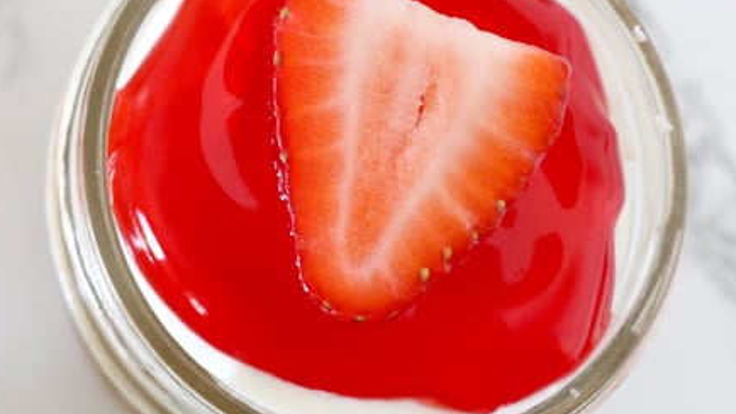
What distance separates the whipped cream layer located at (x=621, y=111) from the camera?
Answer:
Approximately 13.3 inches.
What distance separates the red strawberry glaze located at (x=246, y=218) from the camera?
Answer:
Approximately 13.0 inches.
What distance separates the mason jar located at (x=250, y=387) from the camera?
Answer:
Approximately 12.9 inches.
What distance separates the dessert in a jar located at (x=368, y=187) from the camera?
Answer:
Approximately 12.8 inches.
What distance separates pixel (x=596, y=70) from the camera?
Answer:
Approximately 13.3 inches.
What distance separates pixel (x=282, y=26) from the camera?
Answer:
Approximately 12.9 inches.
